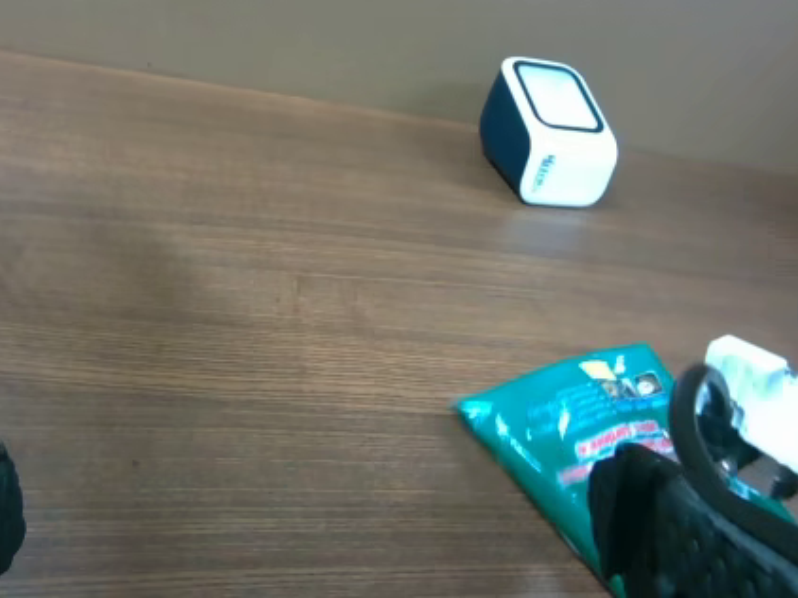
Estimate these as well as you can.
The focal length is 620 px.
the white barcode scanner near column 547, row 135_width - 0.119 metres.
camera depth of the white barcode scanner near column 547, row 135 - 0.505 metres.
